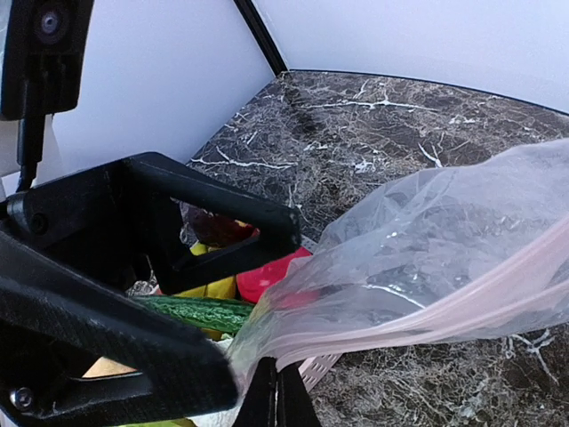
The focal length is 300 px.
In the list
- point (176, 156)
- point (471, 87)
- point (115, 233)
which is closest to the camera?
point (115, 233)

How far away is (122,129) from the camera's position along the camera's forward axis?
58.1cm

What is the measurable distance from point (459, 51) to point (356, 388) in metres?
0.537

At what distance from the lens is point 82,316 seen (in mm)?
41

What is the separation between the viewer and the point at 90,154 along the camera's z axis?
548 mm

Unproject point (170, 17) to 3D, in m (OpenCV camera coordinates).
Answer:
(-0.240, -0.445, 0.563)

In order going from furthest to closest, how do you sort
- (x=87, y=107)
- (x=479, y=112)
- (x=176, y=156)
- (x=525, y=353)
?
1. (x=176, y=156)
2. (x=87, y=107)
3. (x=479, y=112)
4. (x=525, y=353)

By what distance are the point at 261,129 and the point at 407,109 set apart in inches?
11.68

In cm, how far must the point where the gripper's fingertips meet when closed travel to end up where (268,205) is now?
5.7

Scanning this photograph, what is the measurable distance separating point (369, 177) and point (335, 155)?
80 mm

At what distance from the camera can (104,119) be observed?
0.549 m

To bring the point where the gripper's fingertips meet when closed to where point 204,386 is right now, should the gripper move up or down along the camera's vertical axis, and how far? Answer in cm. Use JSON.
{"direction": "up", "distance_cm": 2.4}

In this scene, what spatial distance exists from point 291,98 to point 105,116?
40.8cm

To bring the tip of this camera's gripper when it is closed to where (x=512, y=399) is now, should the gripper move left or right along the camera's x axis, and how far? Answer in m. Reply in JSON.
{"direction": "right", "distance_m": 0.219}

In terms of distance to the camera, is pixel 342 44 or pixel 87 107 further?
pixel 342 44

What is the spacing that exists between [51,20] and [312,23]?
2.167 feet

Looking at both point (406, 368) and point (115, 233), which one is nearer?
point (115, 233)

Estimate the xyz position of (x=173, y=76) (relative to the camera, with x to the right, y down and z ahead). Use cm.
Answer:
(-23.4, -31.5, 62.2)

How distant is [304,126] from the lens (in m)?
0.563

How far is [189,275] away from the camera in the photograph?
129 millimetres

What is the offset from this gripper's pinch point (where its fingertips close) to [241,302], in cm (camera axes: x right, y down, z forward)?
(-3.0, 2.4, 15.9)

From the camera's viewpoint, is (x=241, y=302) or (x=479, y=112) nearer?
(x=241, y=302)

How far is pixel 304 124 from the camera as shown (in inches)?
22.26

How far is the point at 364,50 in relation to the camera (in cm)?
56.4

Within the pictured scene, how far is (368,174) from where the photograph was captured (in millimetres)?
426

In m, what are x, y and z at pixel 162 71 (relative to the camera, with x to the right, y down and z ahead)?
(-0.256, -0.320, 0.601)

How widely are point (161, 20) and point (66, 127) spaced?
0.312 m
